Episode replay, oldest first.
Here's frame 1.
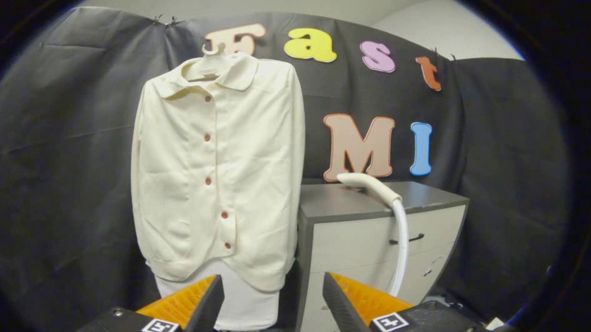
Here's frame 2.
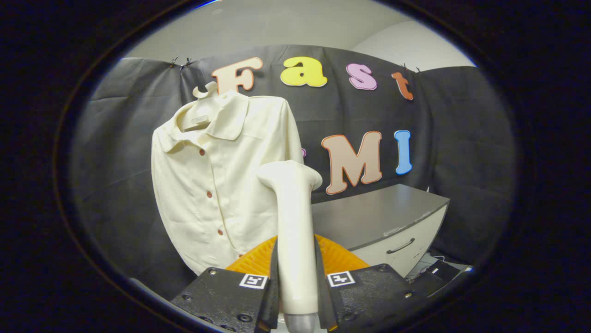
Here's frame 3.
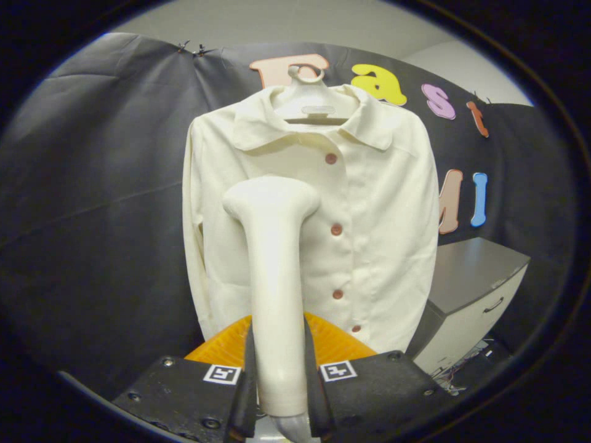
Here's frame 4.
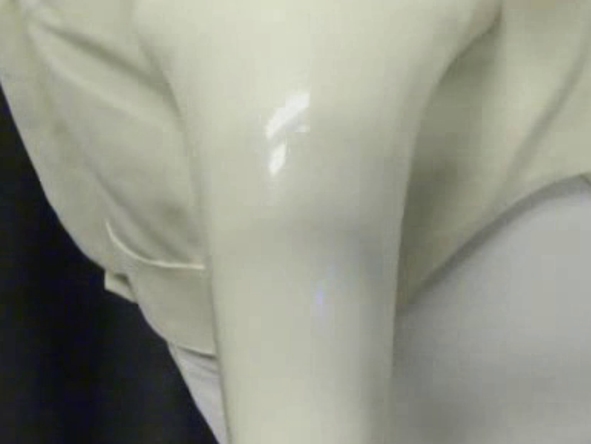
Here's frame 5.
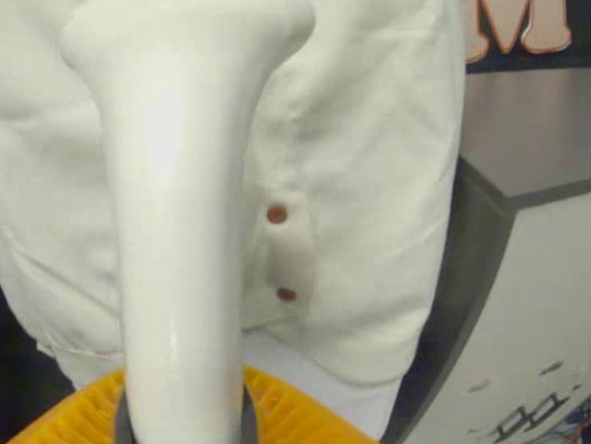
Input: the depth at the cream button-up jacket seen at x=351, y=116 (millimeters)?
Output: 283
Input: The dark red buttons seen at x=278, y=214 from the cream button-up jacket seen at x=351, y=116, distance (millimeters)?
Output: 91
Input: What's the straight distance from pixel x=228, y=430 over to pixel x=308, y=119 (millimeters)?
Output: 225
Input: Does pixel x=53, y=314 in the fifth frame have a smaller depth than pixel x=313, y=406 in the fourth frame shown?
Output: no
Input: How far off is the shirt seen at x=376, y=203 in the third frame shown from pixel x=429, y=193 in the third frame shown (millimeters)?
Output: 98
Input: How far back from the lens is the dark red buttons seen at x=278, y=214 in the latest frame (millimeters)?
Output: 308
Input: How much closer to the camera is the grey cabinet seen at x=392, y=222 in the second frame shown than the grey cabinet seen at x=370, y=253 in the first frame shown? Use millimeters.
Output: 65
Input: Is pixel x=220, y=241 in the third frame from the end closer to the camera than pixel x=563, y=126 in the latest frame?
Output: yes
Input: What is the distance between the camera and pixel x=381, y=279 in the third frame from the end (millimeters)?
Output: 257
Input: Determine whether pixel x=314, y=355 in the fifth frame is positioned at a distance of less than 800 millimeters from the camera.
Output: yes
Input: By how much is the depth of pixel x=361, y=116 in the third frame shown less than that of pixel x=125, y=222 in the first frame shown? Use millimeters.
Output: 219
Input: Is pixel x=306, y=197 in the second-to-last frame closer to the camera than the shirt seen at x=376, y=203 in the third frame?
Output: yes
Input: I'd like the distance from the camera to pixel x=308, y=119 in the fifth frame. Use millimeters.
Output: 280
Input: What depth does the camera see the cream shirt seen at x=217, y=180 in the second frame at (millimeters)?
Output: 277
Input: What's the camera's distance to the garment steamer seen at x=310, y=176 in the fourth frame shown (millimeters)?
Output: 102
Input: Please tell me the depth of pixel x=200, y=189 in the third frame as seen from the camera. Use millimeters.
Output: 251
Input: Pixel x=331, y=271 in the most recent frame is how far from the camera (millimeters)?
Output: 331
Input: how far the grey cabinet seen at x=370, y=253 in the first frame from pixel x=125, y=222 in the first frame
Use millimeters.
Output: 705
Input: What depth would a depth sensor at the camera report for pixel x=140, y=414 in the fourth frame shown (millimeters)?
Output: 409
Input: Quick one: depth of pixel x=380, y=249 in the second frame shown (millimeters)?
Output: 310
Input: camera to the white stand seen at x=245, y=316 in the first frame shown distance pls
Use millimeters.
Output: 355
